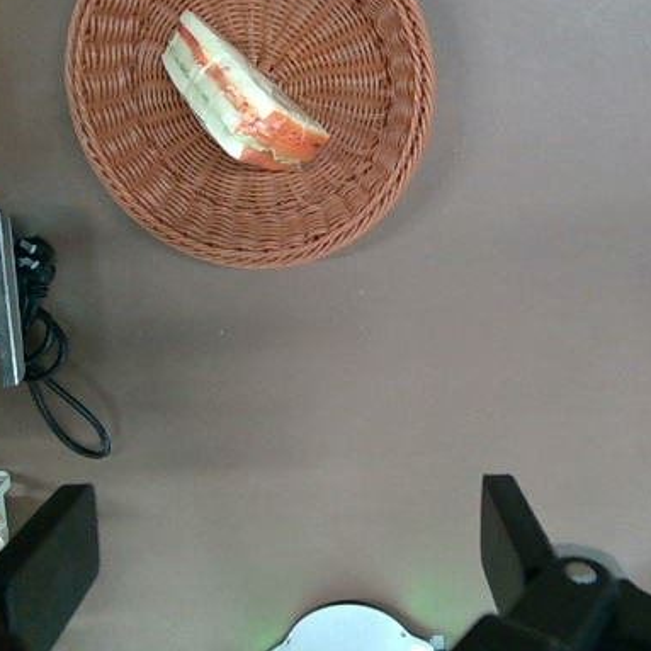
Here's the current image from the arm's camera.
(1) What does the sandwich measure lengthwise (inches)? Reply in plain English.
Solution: From one end to the other, the sandwich is roughly 5.9 inches.
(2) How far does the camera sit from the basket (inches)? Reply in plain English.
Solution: The basket has a depth from the camera of 22.2 inches.
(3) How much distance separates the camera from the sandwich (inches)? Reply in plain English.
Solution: The distance from the camera to the sandwich comes out to 18.5 inches.
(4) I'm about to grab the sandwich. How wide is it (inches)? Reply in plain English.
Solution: The width of the sandwich is 2.3 inches.
